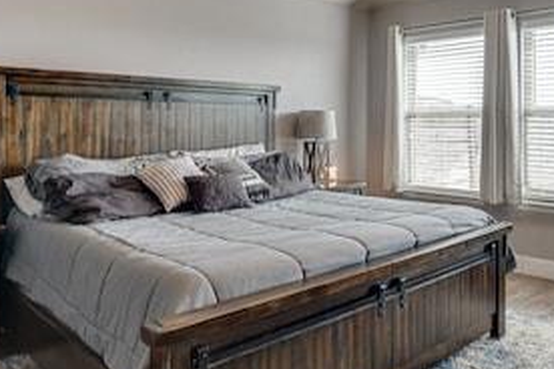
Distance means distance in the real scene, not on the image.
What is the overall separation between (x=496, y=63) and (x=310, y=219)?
245 centimetres

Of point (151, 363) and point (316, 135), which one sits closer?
point (151, 363)

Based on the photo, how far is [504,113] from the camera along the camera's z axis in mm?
4252

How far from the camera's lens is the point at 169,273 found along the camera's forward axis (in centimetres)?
196

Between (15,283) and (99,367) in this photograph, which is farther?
(15,283)

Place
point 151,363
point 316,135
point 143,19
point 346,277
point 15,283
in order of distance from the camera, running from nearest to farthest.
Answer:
point 151,363 → point 346,277 → point 15,283 → point 143,19 → point 316,135

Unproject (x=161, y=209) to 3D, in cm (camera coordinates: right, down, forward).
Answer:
(-63, 12, 326)

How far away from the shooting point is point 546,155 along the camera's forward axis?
4.18 m

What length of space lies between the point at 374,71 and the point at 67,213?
348 cm

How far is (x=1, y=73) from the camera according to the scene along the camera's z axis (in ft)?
11.2

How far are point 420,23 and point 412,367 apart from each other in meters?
3.46

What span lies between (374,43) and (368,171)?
4.46 feet

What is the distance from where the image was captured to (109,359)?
2099 mm

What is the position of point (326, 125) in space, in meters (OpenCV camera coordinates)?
(0.46, -0.55, 4.76)

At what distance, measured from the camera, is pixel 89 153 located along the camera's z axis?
383 centimetres

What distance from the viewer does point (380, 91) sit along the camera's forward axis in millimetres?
5423

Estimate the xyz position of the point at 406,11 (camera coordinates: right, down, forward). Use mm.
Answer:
(1306, -1742, 5063)

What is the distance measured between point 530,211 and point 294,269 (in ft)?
9.83

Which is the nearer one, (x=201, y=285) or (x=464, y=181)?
(x=201, y=285)

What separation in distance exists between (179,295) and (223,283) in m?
0.15

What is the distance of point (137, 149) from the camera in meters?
4.04

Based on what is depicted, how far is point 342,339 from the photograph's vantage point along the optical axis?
228 cm

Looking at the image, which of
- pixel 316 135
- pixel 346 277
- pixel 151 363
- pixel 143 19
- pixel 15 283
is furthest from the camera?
pixel 316 135
